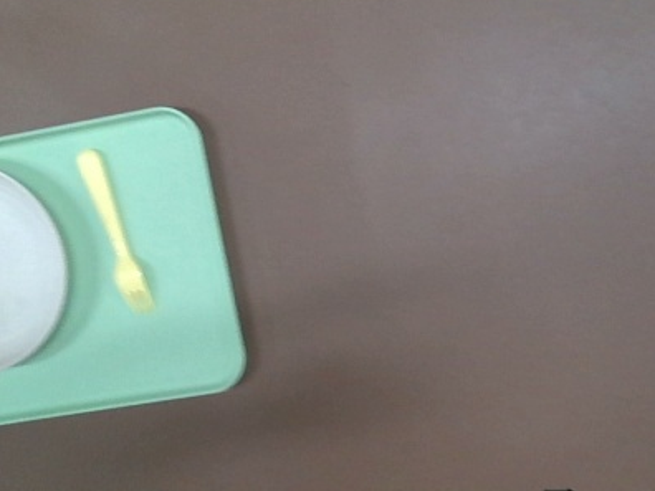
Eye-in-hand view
Give the pixel coordinates of a fork.
Answer: (x=116, y=233)
How far is the spot at pixel (x=20, y=217) away from the spot at pixel (x=627, y=237)? No need to be exact. Don't use digits.
Answer: fifty-six centimetres
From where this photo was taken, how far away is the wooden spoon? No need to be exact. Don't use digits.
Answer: no wooden spoon in this image
From this vantage point, how far off is the spot at pixel (x=551, y=9)? No need to be exact. Don't use digits.
Answer: fifty-three centimetres
